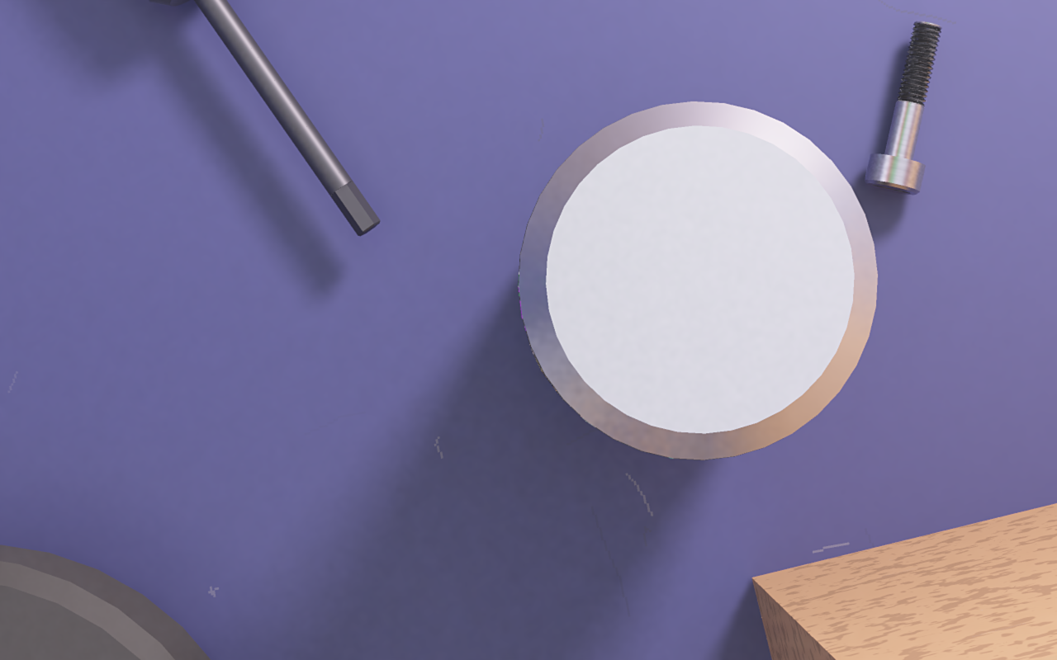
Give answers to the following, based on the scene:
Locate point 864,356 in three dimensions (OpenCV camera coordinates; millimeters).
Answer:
(69, 5, 465)

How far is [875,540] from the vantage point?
18.26 inches

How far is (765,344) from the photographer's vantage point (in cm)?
33.1

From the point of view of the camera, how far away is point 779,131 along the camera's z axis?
33.4cm

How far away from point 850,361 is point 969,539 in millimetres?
118

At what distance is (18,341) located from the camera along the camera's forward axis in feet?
1.526

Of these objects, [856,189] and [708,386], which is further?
[856,189]

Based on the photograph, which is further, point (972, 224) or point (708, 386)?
point (972, 224)

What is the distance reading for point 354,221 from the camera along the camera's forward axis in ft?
1.484

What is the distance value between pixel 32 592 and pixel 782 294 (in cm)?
17.3

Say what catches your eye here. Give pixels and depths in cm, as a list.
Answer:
- can (698, 280): 33.1 cm

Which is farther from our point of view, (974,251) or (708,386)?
(974,251)

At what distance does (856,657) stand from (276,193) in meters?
0.183

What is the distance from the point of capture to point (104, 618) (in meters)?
0.431

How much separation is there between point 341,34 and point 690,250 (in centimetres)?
15.7

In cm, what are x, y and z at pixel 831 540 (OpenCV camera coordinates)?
(6.2, 4.3, 46.4)

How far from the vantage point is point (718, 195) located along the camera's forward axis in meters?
0.331

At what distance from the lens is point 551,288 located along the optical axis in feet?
1.086
